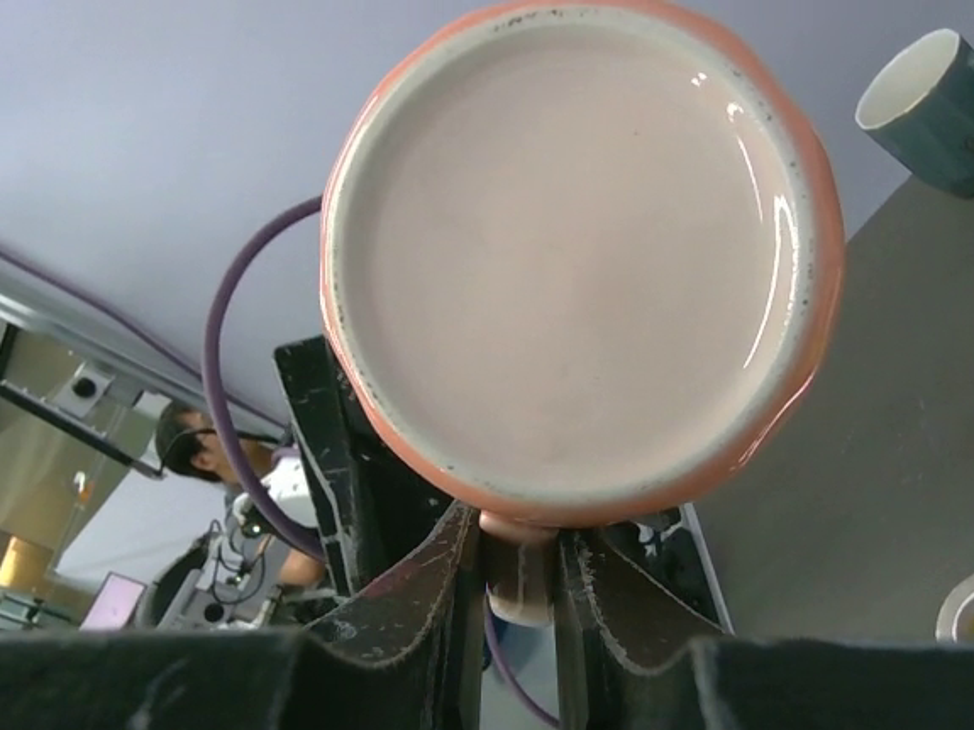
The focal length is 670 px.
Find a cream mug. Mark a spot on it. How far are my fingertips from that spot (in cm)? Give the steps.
Where the fingertips would meet: at (525, 502), depth ≈ 14.9 cm
Cream mug: at (581, 229), depth ≈ 9.1 cm
Forward = object depth − fingertip depth = 9.1 − 14.9 = -5.8 cm
Right of the fingertips ≈ 0.9 cm
Down from the fingertips ≈ -4.5 cm
Total distance = √(forward² + right² + down²) = √((-5.8)² + 0.9² + (-4.5)²) = 7.4 cm
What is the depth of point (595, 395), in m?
0.094
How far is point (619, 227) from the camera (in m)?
0.091
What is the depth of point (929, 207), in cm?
57.7
